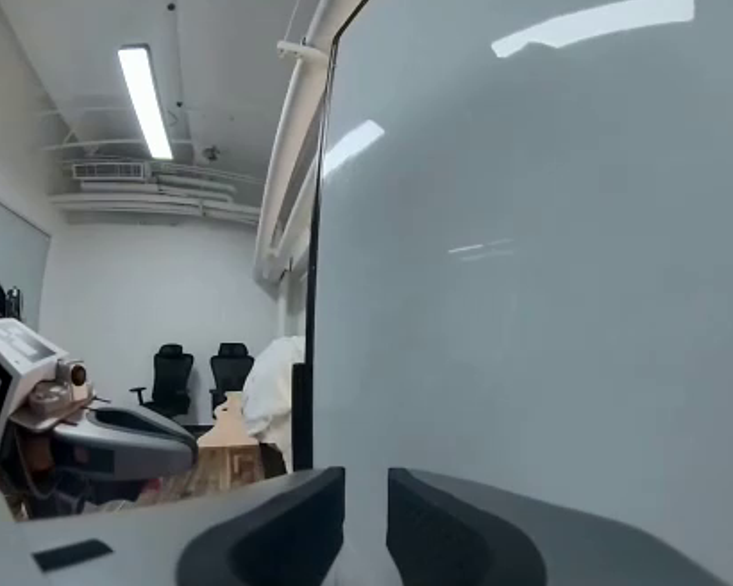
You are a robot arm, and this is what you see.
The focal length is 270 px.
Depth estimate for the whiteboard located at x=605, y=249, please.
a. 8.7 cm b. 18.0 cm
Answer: a.
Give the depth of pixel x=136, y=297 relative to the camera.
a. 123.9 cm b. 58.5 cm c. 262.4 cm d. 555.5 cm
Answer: c.
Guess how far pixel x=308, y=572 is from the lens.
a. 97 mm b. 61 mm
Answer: b.
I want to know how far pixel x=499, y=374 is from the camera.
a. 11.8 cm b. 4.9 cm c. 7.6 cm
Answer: a.
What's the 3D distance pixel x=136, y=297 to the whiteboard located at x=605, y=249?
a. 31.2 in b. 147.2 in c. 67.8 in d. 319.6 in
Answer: b.
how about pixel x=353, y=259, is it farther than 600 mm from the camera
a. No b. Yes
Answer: a.
